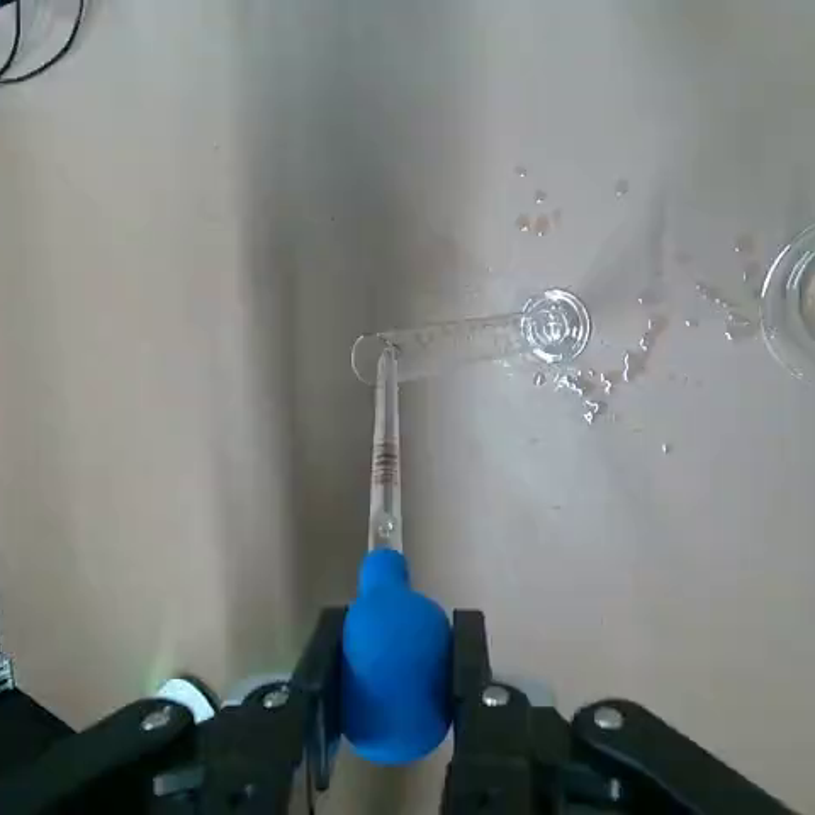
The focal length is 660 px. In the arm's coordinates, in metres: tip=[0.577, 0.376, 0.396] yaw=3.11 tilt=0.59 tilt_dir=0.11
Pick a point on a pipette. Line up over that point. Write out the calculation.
Pipette: pixel (389, 559)
Going straight down, the gripper lands at: (729, 397)
Error right in the picture ≈ -0.010 m
Error up in the picture ≈ 0.017 m (as if seen from straight overhead; perspective puts the point's pixel below the landing spot)
Picture right, in the arm's axes = (cos(yaw), sin(yaw)) = (cos(3.11), sin(3.11)) = (-1.000, 0.032)
Picture up, in the arm's axes = (-sin(yaw), cos(yaw)) = (-0.032, -1.000)
Move = error right × picture right + error up × picture up = -0.010 × (-1.000, 0.032) + 0.017 × (-0.032, -1.000) = (0.009, -0.017) m
Goal = tip + move = (0.577, 0.376) + (0.009, -0.017) = (0.586, 0.359) m
Length of the move = √(0.009² + (-0.017)²) = 0.019 m
Lined up to begin with (within 0.02 m)? 0.019 < 0.02, so yes
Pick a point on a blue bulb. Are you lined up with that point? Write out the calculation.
Blue bulb: pixel (393, 656)
Going straight down, the gripper lands at: (729, 397)
Error right in the picture ≈ 0.013 m (as if seen from straight overhead; perspective puts the point's pixel left of the landing spot)
Error up in the picture ≈ 0.011 m (as if seen from straight overhead; perspective puts the point's pixel below the landing spot)
Picture right, in the arm's axes = (cos(yaw), sin(yaw)) = (cos(3.11), sin(3.11)) = (-1.000, 0.032)
Picture up, in the arm's axes = (-sin(yaw), cos(yaw)) = (-0.032, -1.000)
Move = error right × picture right + error up × picture up = 0.013 × (-1.000, 0.032) + 0.011 × (-0.032, -1.000) = (-0.013, -0.011) m
Goal = tip + move = (0.577, 0.376) + (-0.013, -0.011) = (0.564, 0.365) m
Length of the move = √((-0.013)² + (-0.011)²) = 0.017 m
Lined up (within 0.02 m)? 0.017 < 0.02, so yes
